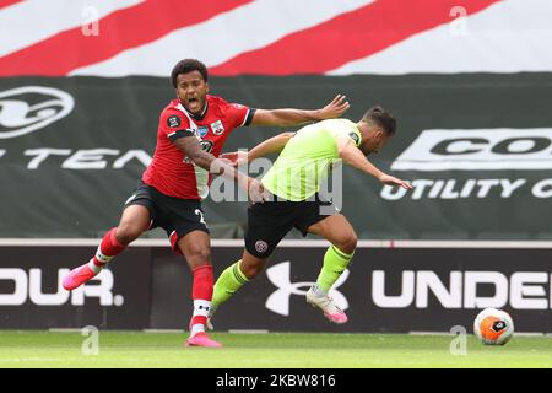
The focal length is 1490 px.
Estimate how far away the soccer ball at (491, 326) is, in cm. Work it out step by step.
Opposite edges: (473, 326), (514, 326)
Actual size ~ 29.6 cm
Size in pixels = 514 - 473 = 41 px
Distance from the camera = focal length * actual size / size in pixels = 1490 * 29.6 / 41 = 1075.7 cm
